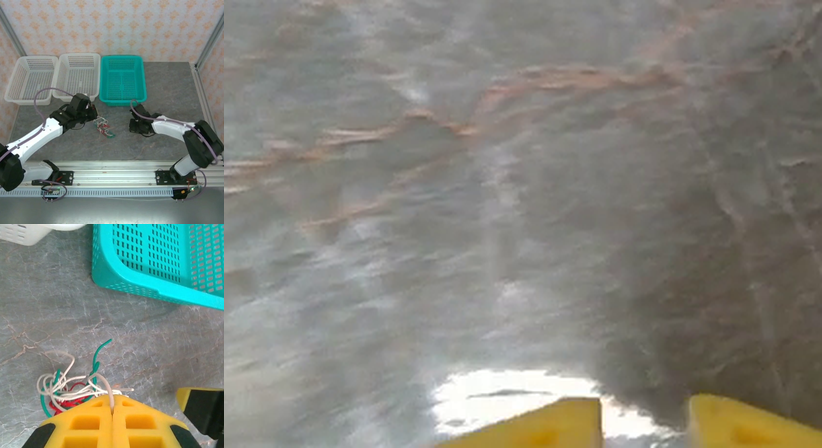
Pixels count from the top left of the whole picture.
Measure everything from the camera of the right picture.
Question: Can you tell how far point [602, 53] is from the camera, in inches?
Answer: 3.9in

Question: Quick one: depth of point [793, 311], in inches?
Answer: 3.8in

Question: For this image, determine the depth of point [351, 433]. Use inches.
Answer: 5.1in

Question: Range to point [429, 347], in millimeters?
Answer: 120mm

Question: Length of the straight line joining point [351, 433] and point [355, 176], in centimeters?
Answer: 4.2cm

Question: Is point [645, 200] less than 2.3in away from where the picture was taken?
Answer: nope

